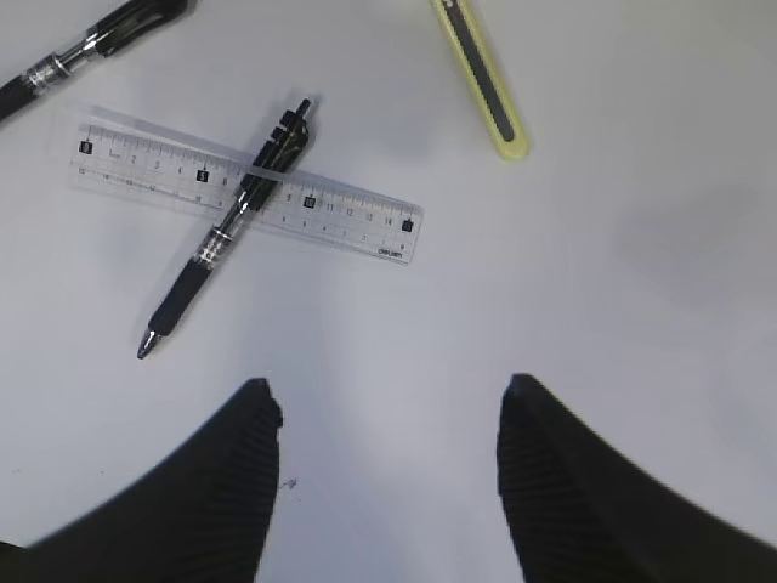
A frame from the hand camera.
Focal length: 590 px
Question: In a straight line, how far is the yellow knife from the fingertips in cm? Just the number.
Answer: 20.8

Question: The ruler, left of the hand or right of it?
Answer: left

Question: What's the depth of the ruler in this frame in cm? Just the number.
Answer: 28.1

